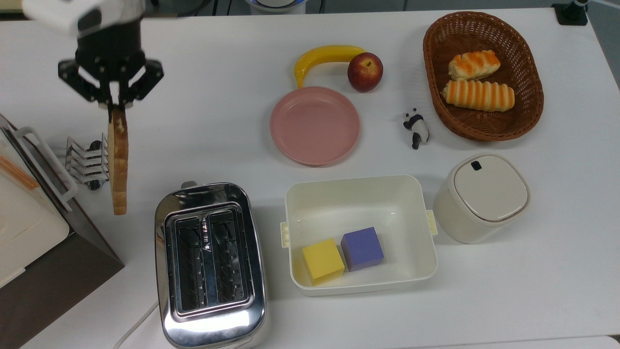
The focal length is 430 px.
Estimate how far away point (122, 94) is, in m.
0.600
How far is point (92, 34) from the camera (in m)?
0.499
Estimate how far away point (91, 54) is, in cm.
52.0
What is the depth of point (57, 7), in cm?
43.7
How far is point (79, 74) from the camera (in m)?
0.562
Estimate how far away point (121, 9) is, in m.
0.479
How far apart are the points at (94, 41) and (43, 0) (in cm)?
7.3
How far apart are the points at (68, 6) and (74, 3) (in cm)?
0.6
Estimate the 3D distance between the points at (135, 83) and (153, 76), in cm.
4.1
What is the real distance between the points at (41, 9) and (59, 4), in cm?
1.8
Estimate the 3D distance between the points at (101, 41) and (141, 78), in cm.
10.5
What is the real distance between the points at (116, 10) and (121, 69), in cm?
10.3
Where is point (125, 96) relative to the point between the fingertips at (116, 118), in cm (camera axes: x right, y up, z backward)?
2.9, 2.5, 3.9
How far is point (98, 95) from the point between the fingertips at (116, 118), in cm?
5.4
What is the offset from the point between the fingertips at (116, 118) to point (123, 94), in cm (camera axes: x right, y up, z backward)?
2.8, 2.7, 4.1
